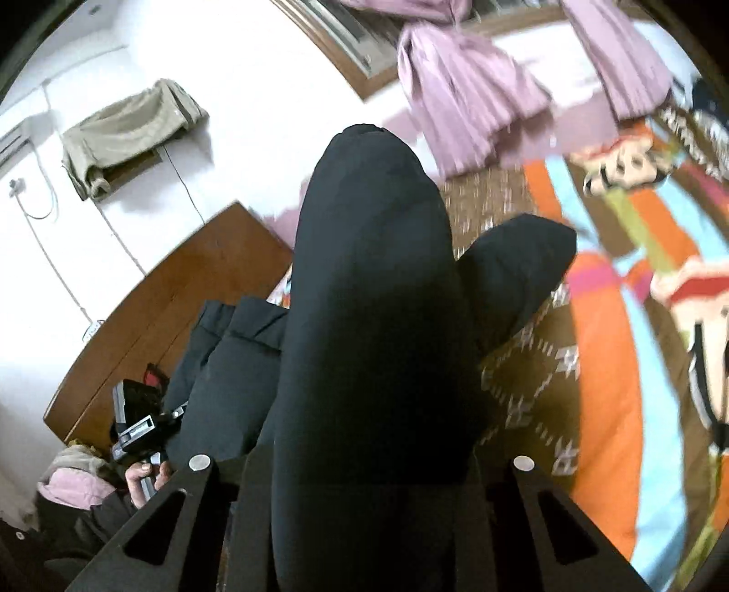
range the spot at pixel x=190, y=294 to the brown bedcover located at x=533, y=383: 1224 mm
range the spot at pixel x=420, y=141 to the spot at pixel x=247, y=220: 940 mm
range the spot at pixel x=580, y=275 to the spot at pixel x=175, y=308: 1270 mm
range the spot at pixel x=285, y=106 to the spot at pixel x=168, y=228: 765 mm
